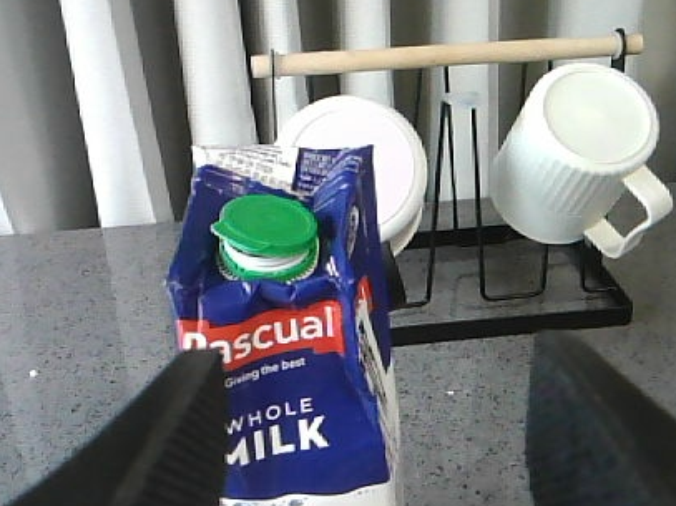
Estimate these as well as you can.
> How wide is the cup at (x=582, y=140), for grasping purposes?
0.10 metres
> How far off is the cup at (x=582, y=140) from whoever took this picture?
0.45 metres
